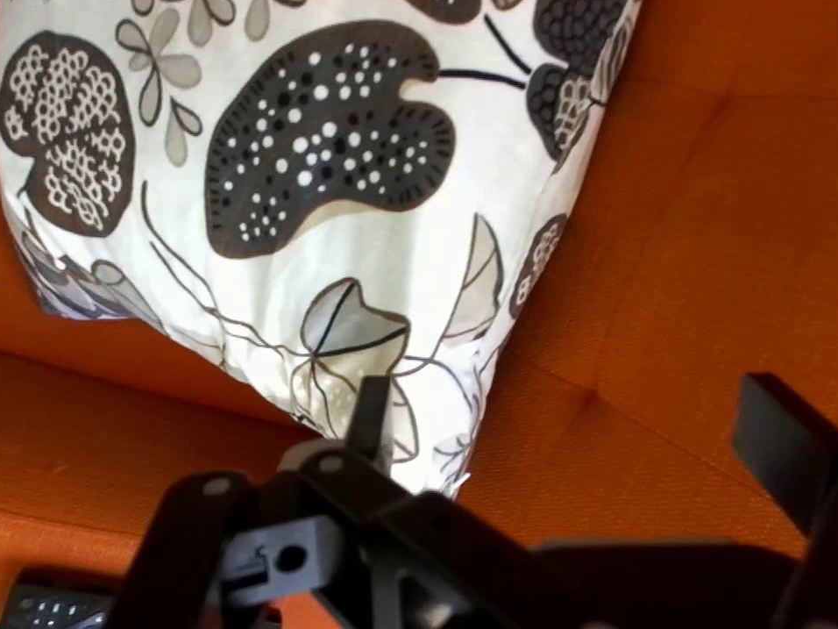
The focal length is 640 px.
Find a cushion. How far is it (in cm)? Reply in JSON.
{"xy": [289, 165], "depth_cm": 34.9}
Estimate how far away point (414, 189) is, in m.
0.352
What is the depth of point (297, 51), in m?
0.333
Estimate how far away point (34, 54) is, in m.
0.371
